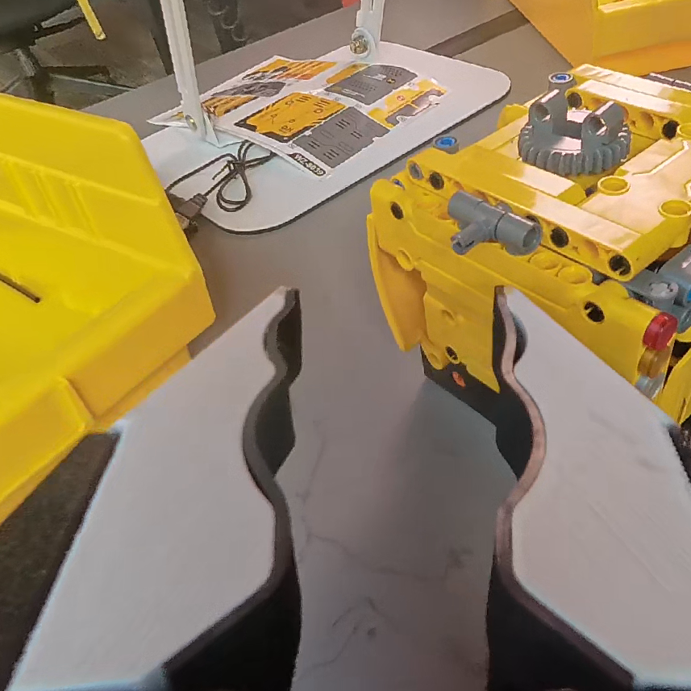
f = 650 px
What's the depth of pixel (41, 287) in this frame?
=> 34.6 cm or so.
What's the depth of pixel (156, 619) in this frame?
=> 7.0 cm or so.
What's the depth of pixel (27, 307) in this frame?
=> 34.2 cm or so.
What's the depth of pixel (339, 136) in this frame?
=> 40.4 cm or so.
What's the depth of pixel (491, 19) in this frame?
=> 52.7 cm or so.
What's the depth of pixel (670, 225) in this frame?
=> 13.5 cm or so.
